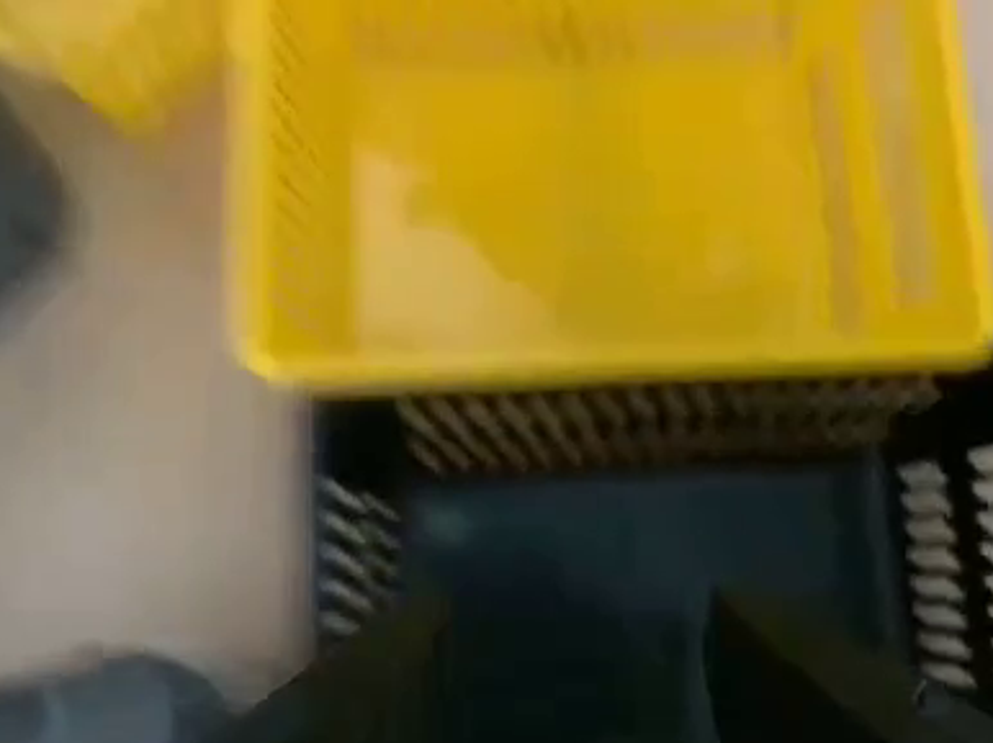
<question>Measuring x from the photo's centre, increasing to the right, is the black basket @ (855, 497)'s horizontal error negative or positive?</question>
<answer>positive</answer>
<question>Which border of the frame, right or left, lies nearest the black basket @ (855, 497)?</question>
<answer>right</answer>
